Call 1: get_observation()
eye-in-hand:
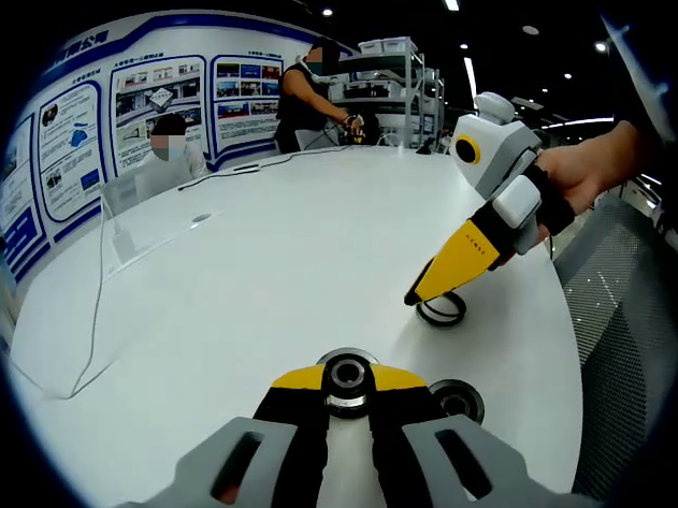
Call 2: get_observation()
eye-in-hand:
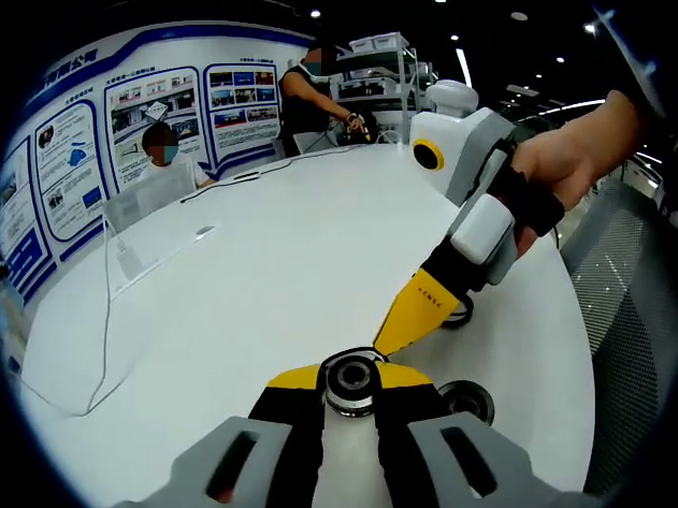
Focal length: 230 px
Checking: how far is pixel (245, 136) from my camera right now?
approximately 2036 millimetres
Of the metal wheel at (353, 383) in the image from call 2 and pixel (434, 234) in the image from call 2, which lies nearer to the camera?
the metal wheel at (353, 383) in the image from call 2
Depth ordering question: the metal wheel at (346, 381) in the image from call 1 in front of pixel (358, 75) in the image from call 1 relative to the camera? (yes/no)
yes
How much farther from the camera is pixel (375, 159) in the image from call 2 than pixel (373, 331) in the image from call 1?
701 millimetres
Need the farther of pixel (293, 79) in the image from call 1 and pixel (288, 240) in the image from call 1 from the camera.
pixel (293, 79) in the image from call 1
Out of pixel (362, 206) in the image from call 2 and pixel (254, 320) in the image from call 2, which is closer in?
pixel (254, 320) in the image from call 2
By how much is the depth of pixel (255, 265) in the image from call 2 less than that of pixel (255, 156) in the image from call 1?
1958 millimetres
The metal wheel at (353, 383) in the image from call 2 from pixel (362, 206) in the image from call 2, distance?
approximately 338 millimetres
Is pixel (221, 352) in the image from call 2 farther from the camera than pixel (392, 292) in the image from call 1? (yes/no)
no
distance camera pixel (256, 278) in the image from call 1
approximately 229 millimetres
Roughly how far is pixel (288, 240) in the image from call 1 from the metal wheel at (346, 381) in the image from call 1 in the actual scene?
approximately 210 millimetres
